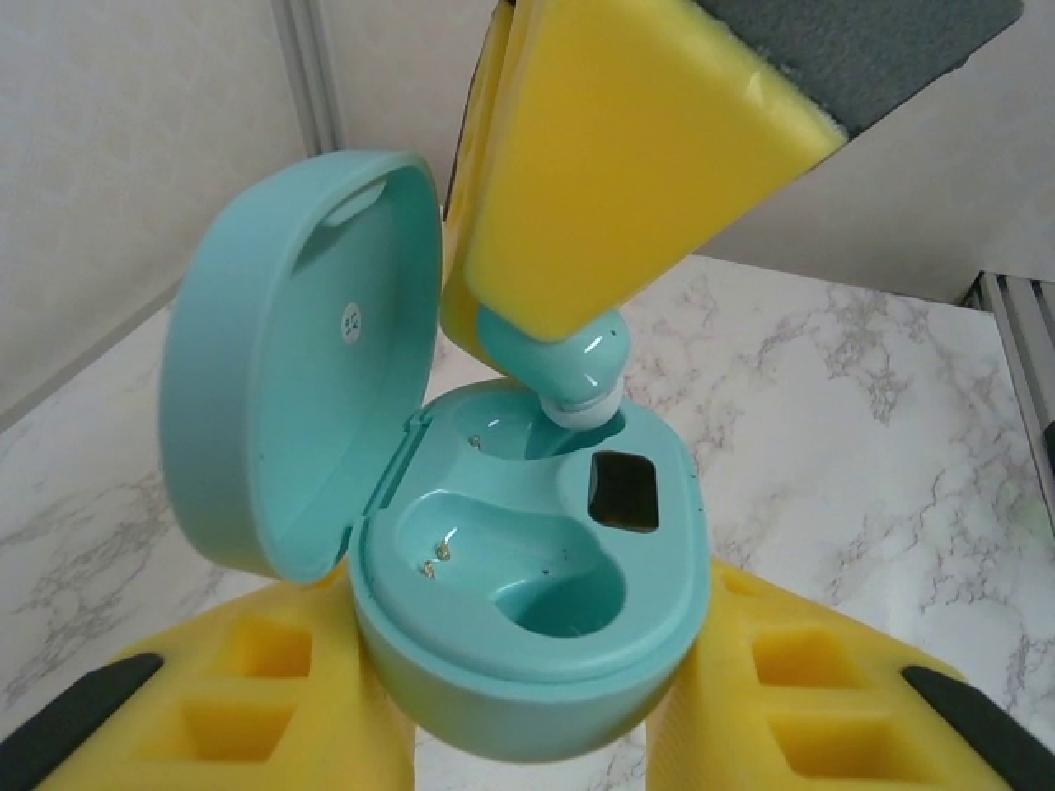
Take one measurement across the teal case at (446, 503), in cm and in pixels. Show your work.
Physical size: about 5.8 cm
Endpoints: (202, 240), (642, 714)
Size in the image = sqrt((642 - 202)^2 + (714 - 240)^2) = 647 px
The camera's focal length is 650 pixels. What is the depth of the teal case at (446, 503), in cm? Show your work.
Distance from the camera = focal length * physical size / size in the image = 650 * 5.8 / 647 = 5.8 cm
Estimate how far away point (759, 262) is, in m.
0.707
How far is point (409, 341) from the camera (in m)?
0.099
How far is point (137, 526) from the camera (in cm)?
40.9
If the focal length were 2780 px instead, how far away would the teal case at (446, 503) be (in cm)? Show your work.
Distance from the camera = focal length * physical size / size in the image = 2780 * 5.8 / 647 = 24.9 cm
